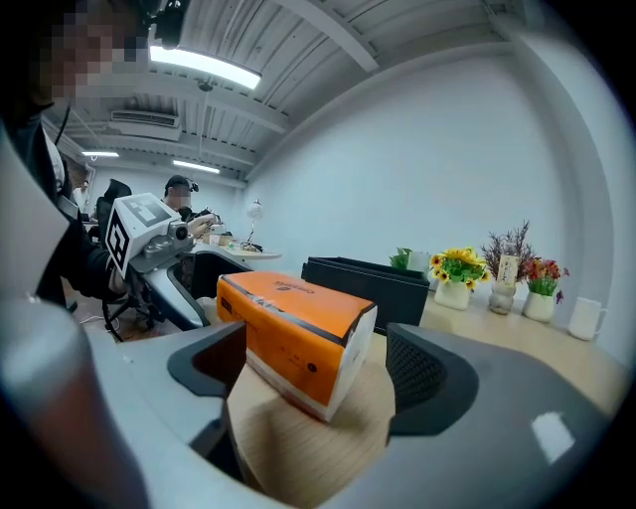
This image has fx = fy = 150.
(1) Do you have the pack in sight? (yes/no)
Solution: Yes.
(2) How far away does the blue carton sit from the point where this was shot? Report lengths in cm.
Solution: This image doesn't seem to have a blue carton in it.
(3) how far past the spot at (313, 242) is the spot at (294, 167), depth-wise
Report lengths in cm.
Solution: 39.1 cm.
